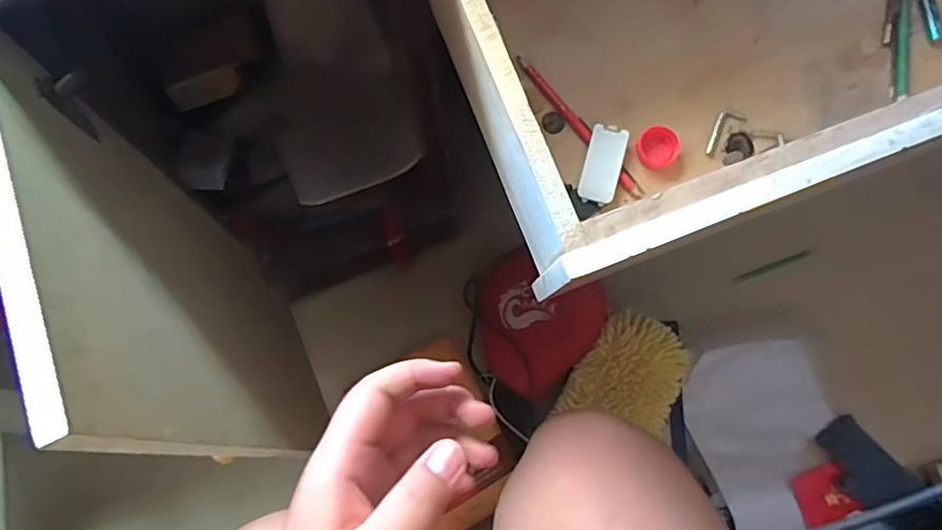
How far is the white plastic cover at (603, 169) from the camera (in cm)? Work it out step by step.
Edge pixels: (613, 126), (593, 201)
Physical size ≈ 6.1 cm
Size in the image = √((613 − 593)² + (201 − 126)²) = 78 px
Focal length ≈ 580 px
Depth = focal length × physical size / size in the image = 580 × 6.1 / 78 = 45.4 cm
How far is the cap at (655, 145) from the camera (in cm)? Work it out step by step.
Edge pixels: (635, 147), (681, 147)
Physical size ≈ 3.6 cm
Size in the image = 681 − 635 = 46 px
Depth = focal length × physical size / size in the image = 580 × 3.6 / 46 = 45.4 cm
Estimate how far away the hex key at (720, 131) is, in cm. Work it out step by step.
Edge pixels: (742, 116), (705, 154)
Physical size ≈ 4.3 cm
Size in the image = √((742 − 705)² + (154 − 116)²) = 53 px
Depth = focal length × physical size / size in the image = 580 × 4.3 / 53 = 47.1 cm
